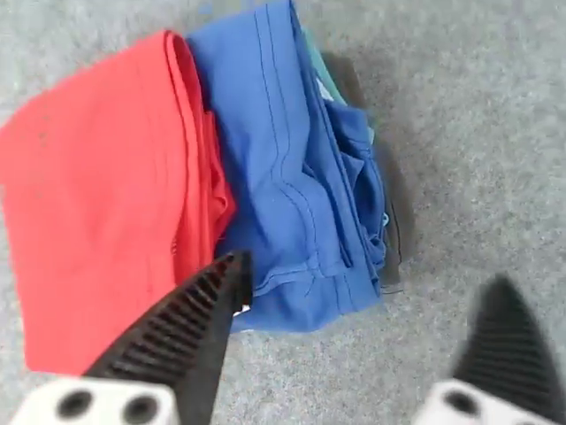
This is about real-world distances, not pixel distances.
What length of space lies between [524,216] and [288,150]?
16.1 centimetres

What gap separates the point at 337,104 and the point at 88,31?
7.01 inches

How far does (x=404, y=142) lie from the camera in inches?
9.62

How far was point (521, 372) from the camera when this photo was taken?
0.08 m

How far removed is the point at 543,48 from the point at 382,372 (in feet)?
0.71

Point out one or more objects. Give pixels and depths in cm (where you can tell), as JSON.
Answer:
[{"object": "red shirt", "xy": [96, 204]}, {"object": "blue shirt", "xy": [283, 178], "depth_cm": 17.5}]

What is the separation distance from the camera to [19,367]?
0.28m

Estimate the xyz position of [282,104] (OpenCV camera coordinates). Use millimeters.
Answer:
(2, -44, 172)

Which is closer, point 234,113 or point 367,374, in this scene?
point 234,113

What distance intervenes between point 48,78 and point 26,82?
16 millimetres

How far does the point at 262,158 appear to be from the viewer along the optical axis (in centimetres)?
17.9

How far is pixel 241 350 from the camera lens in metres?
0.27

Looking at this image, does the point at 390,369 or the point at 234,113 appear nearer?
the point at 234,113

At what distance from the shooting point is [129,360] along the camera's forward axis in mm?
84

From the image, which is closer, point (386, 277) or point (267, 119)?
point (267, 119)

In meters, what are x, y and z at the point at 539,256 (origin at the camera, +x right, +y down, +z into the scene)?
(0.158, 0.029, 0.243)

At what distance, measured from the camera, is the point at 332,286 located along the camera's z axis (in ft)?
0.59

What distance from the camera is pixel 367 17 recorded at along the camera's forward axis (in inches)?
9.44
